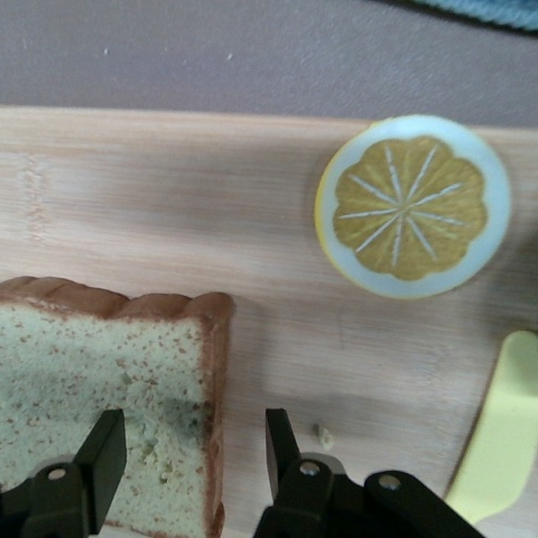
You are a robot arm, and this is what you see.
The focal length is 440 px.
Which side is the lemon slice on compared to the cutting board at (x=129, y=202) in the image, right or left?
right
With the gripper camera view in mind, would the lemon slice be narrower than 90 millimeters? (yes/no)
yes
